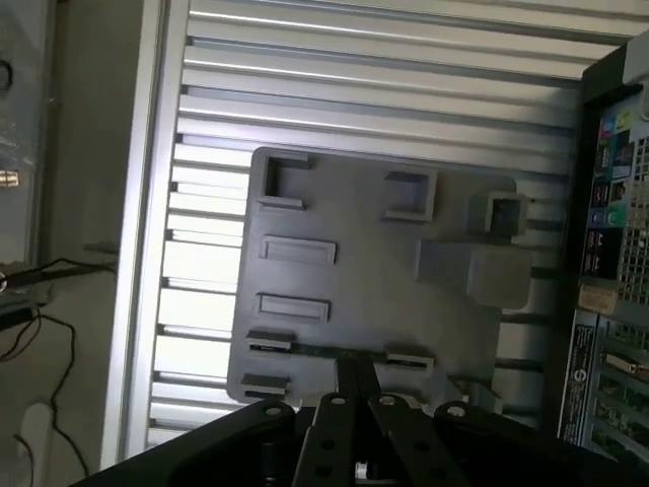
real distance the grey fixture at column 446, row 218 to the slatted bench at column 304, row 112 = 0.145 meters
estimated 3D distance, the spot at pixel column 570, row 187 to the spot at pixel column 123, row 91 = 1.216 meters
the grey fixture at column 446, row 218 distance from viewpoint = 0.321 meters
